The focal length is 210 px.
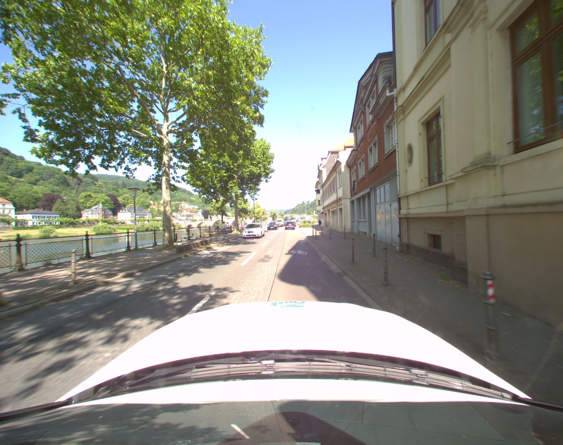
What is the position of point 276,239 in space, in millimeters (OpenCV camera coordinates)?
(-715, 1492, 16928)

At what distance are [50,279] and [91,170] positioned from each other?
894 cm

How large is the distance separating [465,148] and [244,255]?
8.08 metres

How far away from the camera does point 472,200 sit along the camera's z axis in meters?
3.94

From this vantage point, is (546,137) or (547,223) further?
(546,137)

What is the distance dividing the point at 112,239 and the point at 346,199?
64.1 feet

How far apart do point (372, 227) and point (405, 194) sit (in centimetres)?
728

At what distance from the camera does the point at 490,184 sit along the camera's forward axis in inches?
146

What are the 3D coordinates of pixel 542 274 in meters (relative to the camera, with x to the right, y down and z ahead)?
(3.36, 0.68, 2.75)

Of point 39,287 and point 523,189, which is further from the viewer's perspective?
point 39,287

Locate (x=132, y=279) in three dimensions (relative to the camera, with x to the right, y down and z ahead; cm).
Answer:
(-449, 168, 620)

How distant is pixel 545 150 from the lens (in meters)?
2.81

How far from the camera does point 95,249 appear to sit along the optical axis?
33.7ft

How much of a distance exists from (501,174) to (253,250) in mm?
9240

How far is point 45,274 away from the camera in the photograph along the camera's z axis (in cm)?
679

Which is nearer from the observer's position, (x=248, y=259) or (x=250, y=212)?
(x=248, y=259)

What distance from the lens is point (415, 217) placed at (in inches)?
297

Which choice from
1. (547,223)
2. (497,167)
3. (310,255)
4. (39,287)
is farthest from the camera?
(310,255)

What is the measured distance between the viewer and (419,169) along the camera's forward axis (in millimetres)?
7067

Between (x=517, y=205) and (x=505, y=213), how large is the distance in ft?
0.89

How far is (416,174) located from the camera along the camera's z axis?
7359 millimetres

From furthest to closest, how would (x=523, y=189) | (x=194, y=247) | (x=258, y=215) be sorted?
(x=258, y=215)
(x=194, y=247)
(x=523, y=189)

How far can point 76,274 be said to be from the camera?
6.64 m
